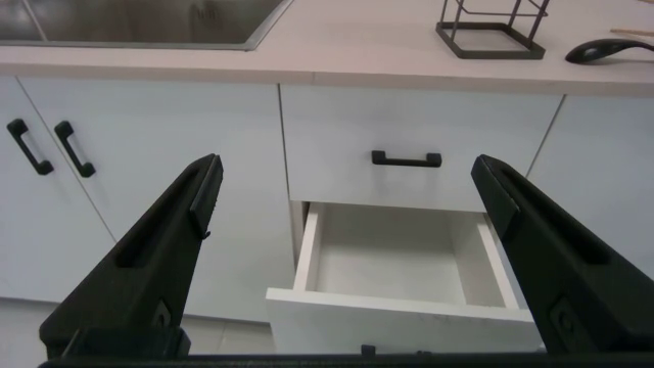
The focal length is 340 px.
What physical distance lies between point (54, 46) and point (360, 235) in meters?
0.638

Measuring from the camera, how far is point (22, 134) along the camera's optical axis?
1.835 ft

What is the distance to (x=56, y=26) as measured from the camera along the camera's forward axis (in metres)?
0.855

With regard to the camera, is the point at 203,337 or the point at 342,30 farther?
the point at 203,337

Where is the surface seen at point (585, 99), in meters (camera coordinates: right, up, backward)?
(0.338, 0.118, -0.440)

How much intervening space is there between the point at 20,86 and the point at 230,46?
31.6 centimetres

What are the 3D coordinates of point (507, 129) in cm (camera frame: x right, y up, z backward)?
(25.6, 8.5, -47.7)

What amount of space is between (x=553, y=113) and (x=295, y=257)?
50.2cm

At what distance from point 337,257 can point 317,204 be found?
150 millimetres

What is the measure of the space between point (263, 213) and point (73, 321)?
55.4 cm

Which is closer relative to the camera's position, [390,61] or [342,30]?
[390,61]

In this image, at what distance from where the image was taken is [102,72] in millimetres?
454

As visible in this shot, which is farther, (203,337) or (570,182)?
(203,337)

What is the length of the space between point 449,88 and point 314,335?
389 millimetres

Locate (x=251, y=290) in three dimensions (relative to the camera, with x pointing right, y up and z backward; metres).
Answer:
(-0.169, -0.230, -0.768)

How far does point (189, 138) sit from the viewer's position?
531mm

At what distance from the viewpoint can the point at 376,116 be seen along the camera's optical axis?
48.1cm

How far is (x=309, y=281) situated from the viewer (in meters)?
0.556

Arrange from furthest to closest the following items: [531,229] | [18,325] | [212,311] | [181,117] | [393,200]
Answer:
[18,325] → [212,311] → [393,200] → [181,117] → [531,229]

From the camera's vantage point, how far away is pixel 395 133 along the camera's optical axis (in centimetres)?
49.6

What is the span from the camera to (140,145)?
54.9 cm

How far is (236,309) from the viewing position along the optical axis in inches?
32.44

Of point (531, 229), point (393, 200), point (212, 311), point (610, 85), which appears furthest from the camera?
point (212, 311)
